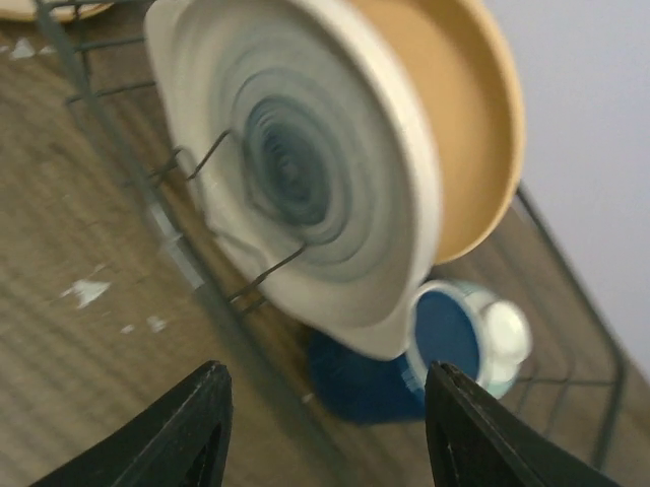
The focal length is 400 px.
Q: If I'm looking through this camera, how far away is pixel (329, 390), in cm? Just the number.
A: 26
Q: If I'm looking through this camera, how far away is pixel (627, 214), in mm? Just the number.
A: 461
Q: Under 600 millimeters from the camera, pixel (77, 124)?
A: yes
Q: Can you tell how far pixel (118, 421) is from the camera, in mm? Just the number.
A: 217
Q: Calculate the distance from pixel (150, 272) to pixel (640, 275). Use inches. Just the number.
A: 22
